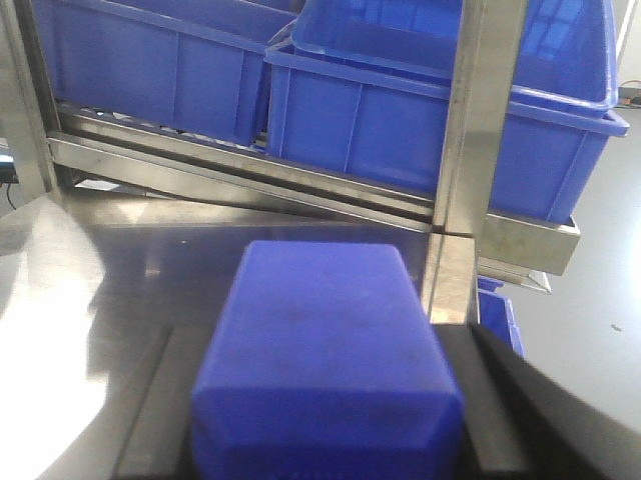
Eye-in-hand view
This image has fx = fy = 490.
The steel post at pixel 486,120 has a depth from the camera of 22.4 inches.
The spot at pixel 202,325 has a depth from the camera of 18.5 inches.
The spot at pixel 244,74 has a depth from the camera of 29.4 inches.
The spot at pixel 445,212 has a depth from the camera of 25.0 inches.
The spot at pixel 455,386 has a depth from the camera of 2.9 inches.
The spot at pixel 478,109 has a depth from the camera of 22.2 inches.
